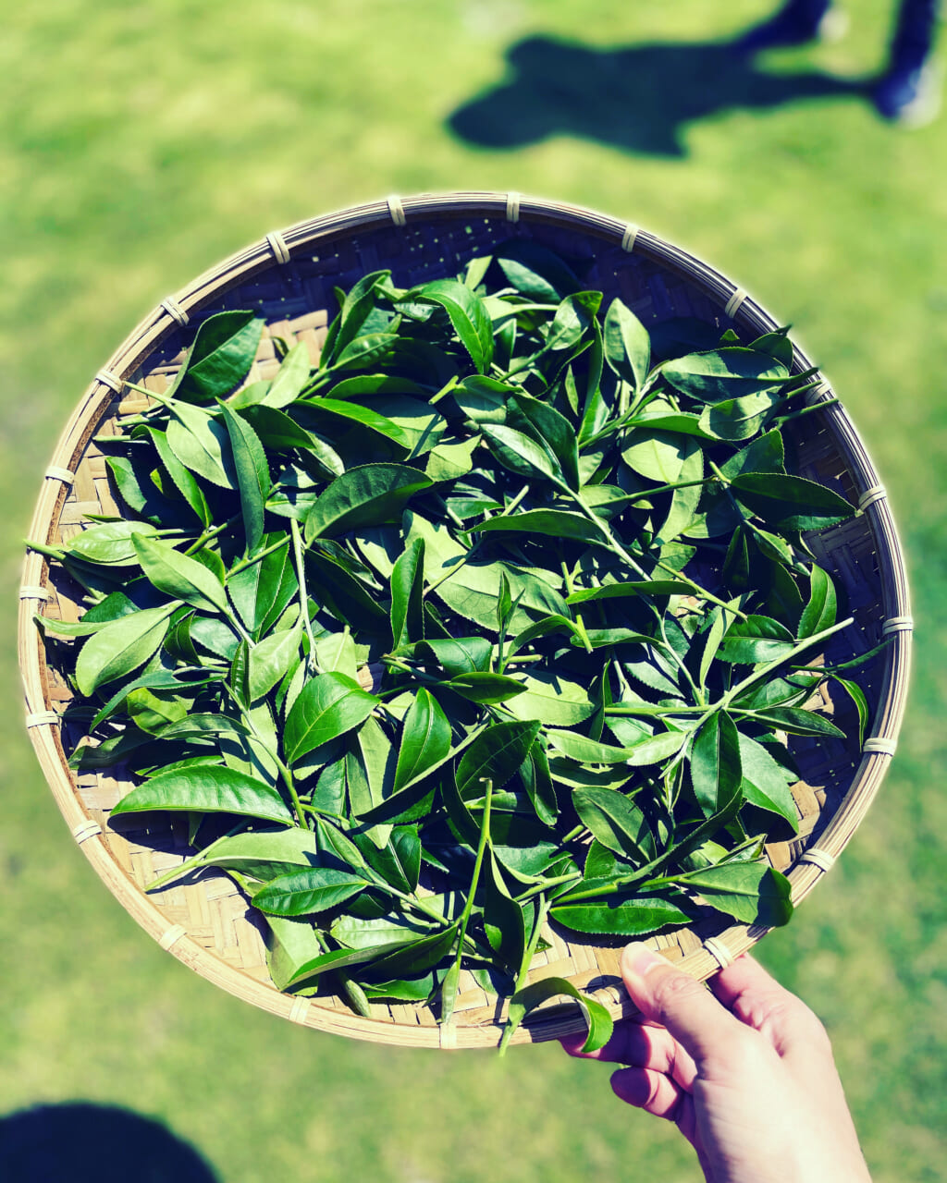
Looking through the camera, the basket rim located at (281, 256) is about 0.530 metres away.
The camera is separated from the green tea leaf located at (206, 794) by 0.444 metres.
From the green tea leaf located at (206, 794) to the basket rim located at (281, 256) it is 0.257 metres.
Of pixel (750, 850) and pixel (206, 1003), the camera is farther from pixel (206, 1003).
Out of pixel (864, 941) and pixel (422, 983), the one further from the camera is pixel (864, 941).
